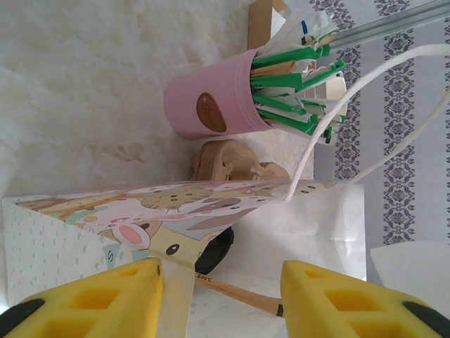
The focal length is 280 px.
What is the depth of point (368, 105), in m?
0.793
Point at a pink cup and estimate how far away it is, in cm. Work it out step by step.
Location: (208, 102)
Opposite edges: (208, 66), (220, 135)
Size in pixels = √((220 - 208)² + (135 - 66)²) = 70 px
Real size ≈ 9.3 cm
Depth = focal length · real size / size in pixels = 280 · 9.3 / 70 = 37.2 cm
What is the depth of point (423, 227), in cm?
67.3
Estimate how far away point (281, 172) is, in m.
0.494
